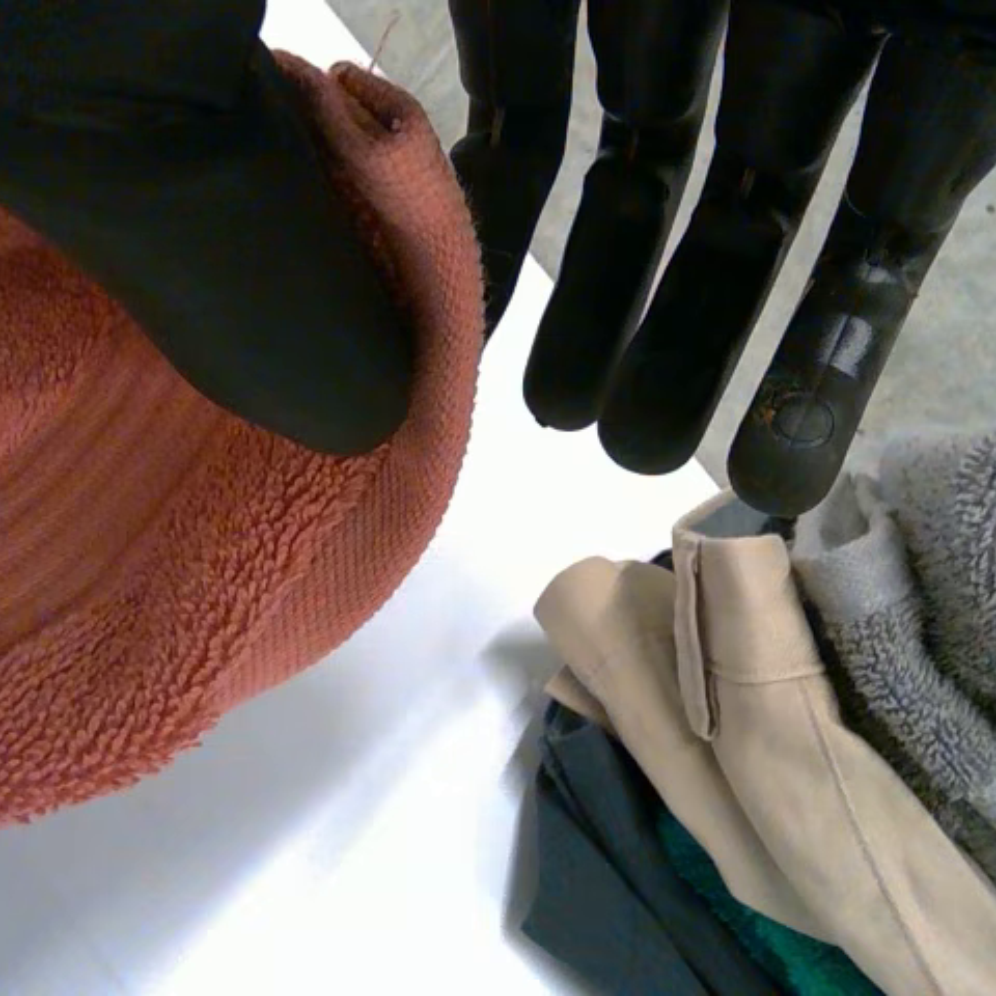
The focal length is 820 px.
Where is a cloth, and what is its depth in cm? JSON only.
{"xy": [615, 914], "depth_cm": 23.8}
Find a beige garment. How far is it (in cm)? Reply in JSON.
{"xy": [818, 839], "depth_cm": 20.4}
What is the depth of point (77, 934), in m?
0.162
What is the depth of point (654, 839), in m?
0.246
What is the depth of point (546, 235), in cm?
64.3
